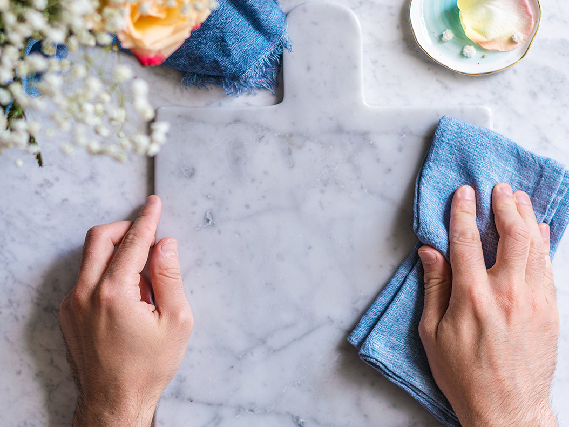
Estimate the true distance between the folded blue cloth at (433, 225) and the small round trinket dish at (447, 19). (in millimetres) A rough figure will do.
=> 178 millimeters
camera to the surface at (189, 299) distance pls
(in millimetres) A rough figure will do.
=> 668 millimeters
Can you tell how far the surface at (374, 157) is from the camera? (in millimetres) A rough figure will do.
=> 668 millimeters
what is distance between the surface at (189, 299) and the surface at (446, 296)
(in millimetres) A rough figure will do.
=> 217 millimeters
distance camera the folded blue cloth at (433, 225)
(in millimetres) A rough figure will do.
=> 644 millimeters
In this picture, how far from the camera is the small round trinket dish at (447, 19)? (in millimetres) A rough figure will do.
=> 668 millimeters
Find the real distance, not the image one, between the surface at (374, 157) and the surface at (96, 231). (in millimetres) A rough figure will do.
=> 242 millimeters
